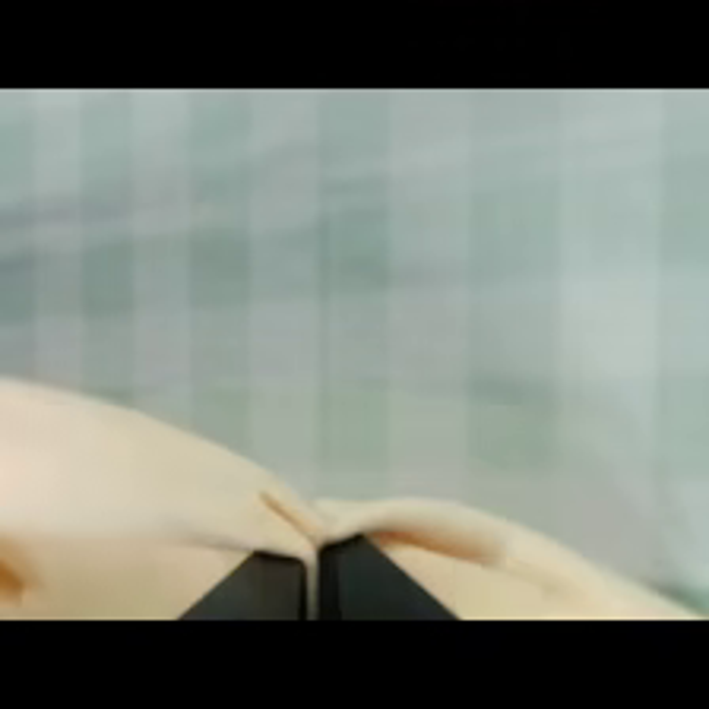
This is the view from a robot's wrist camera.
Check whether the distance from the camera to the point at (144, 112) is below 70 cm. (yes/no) yes
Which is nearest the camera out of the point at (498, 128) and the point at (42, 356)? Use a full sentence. Comparing the point at (498, 128) with the point at (42, 356), the nearer to the camera is the point at (498, 128).
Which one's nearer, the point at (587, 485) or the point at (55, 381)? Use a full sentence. Of the point at (55, 381) and the point at (587, 485), the one nearer the lens is the point at (587, 485).
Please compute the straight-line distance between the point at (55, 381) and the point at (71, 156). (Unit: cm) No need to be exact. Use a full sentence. Between the point at (55, 381) and the point at (71, 156), the distance is 14 cm.
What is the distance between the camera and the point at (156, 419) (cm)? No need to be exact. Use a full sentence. In camera coordinates, the point at (156, 419) has a depth of 42 cm.
